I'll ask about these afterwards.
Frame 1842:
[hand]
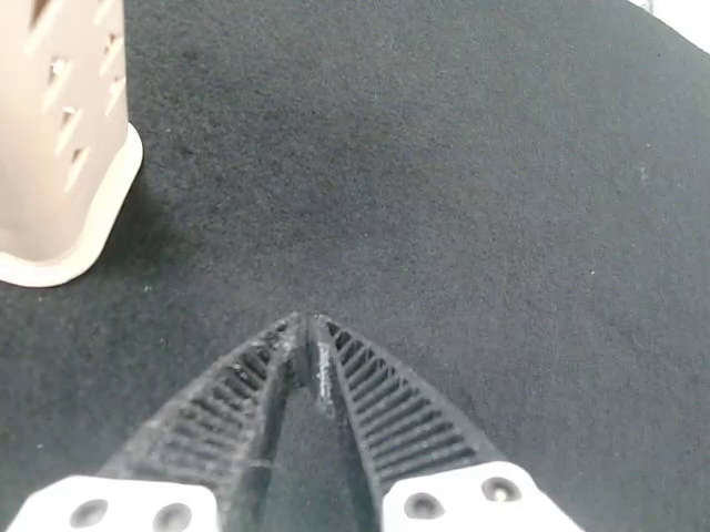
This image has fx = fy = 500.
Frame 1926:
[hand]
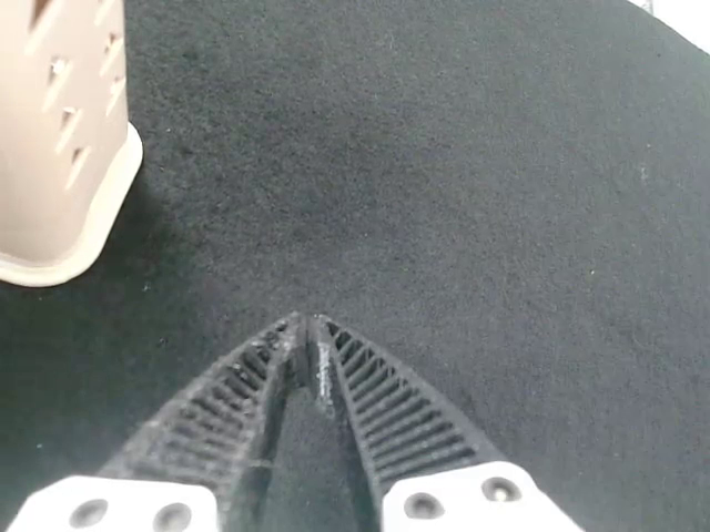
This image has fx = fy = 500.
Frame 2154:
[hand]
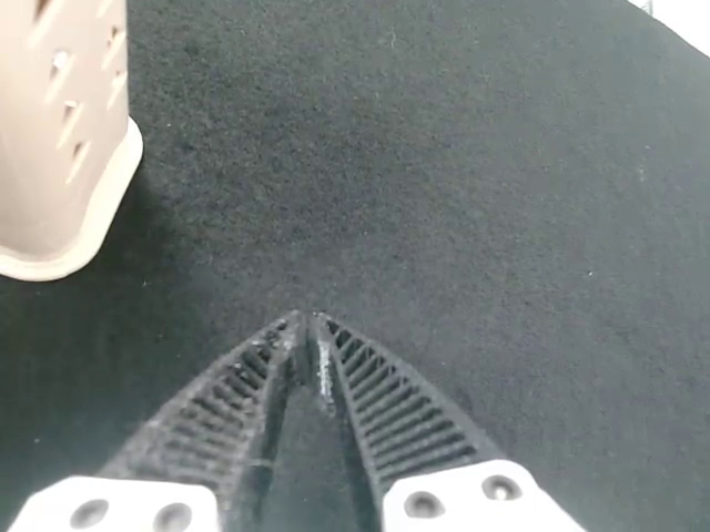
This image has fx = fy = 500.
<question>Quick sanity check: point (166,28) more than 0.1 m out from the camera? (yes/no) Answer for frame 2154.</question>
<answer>yes</answer>
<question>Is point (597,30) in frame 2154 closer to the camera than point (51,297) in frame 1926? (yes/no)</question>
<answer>no</answer>
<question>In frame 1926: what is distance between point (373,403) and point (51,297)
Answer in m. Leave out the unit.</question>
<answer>0.122</answer>
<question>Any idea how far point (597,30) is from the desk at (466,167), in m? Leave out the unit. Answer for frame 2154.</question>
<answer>0.196</answer>
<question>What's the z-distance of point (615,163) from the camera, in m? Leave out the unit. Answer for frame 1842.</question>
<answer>0.276</answer>
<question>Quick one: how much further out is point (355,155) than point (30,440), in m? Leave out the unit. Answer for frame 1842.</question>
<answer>0.077</answer>
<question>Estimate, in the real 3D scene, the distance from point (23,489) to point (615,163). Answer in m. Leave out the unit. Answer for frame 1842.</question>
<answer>0.295</answer>
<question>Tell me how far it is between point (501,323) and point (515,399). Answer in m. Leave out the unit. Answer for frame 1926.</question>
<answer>0.032</answer>
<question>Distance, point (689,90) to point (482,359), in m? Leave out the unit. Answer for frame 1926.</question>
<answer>0.257</answer>
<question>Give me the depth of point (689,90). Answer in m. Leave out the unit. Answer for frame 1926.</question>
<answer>0.328</answer>
